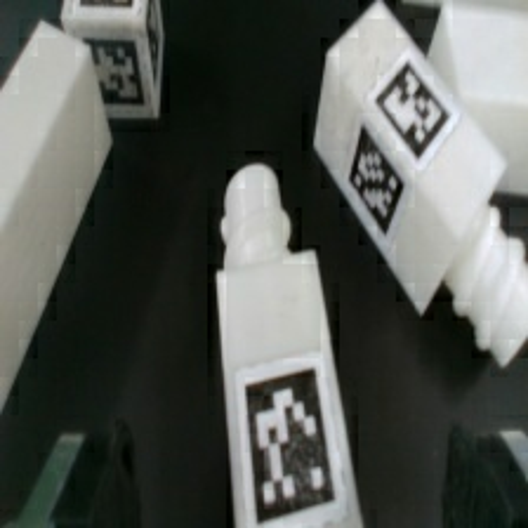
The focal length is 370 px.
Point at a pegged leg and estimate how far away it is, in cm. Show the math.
Location: (279, 354)
Endpoints: (225, 357), (332, 342)
Apparent span = √((332 − 225)² + (357 − 342)²) = 108 px
True span ≈ 3.0 cm
Depth = focal length × true span / apparent span = 370 × 3.0 / 108 = 10.3 cm
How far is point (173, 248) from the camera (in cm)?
14.6
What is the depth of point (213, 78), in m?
0.175
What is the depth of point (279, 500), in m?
0.091
